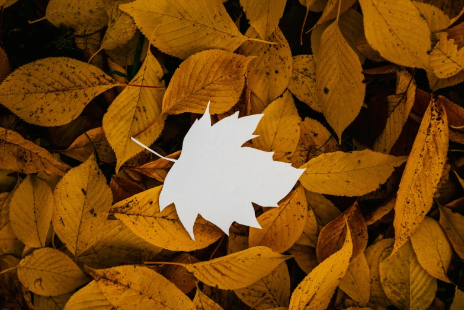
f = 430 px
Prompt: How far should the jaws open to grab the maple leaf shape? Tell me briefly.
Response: About 0.098 meters.

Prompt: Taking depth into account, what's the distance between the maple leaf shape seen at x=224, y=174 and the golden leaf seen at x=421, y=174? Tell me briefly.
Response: Roughly 0.140 meters.

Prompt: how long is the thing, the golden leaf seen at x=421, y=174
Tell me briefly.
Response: About 0.109 meters, I think.

